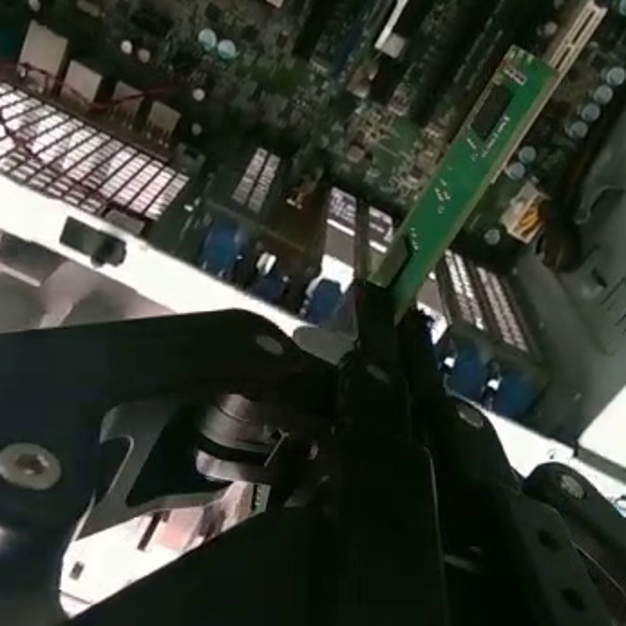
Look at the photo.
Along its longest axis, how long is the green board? close to 2.3 inches
